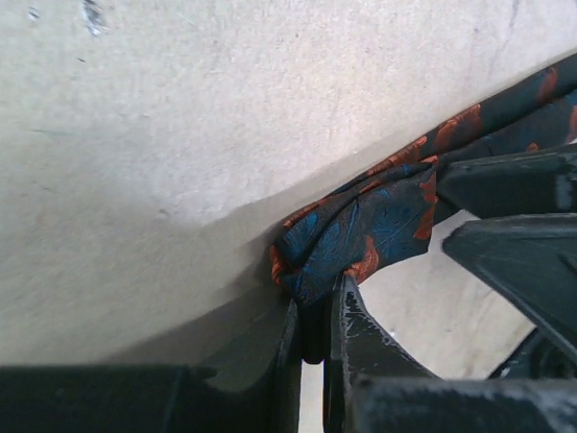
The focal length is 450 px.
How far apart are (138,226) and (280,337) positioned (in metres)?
0.046

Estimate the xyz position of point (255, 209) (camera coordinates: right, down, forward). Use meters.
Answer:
(-0.009, -0.002, 0.135)

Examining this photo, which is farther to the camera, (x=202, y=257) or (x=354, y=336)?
(x=202, y=257)

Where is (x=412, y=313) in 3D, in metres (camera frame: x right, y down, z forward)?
(0.059, 0.046, 0.209)

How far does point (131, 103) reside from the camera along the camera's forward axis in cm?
10.6

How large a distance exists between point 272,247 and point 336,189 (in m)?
0.031

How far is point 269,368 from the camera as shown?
0.256ft

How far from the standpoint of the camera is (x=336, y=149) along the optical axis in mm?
150

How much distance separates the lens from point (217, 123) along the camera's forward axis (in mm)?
120

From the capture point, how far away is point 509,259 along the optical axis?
13.6 cm

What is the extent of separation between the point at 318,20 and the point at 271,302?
8.9 cm

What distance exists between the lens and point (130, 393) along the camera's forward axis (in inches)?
1.37

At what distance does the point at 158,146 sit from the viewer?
112 mm

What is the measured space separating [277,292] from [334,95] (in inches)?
2.62

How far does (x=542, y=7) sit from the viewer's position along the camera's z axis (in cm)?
21.6

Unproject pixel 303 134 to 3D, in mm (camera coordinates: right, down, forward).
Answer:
(5, -25, 139)

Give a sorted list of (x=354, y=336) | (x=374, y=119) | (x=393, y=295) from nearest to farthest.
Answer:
1. (x=354, y=336)
2. (x=374, y=119)
3. (x=393, y=295)

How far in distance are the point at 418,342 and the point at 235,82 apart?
16.1 centimetres

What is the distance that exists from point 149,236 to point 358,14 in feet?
0.304

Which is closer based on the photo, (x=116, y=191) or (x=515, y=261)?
(x=116, y=191)

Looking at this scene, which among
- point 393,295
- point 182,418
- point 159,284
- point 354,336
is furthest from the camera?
point 393,295

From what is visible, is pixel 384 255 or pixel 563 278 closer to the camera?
pixel 563 278

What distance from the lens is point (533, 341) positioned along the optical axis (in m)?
0.334
